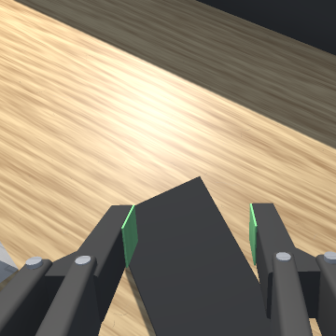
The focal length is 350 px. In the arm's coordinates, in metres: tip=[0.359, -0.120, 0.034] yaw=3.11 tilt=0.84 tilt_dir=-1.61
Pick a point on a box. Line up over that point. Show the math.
Box: at (194, 268)
Where the gripper would land, going straight down: (200, 267)
Offset right in the picture: about -0.004 m
Offset up in the picture: about 0.000 m
Picture right, in the arm's axes = (cos(yaw), sin(yaw)) = (cos(3.11), sin(3.11)) = (-1.000, 0.032)
Picture up, in the arm's axes = (-sin(yaw), cos(yaw)) = (-0.032, -1.000)
Move = offset right * picture right + offset up * picture up = -0.004 * (-1.000, 0.032) + 0.000 * (-0.032, -1.000) = (0.004, 0.000) m
Goal = tip + move = (0.359, -0.120) + (0.004, 0.000) = (0.363, -0.120) m
Distance to move = sqrt(0.004^2 + 0.000^2) = 0.004 m
Lined up to begin with (within 0.02 m)? 0.004 < 0.02, so yes
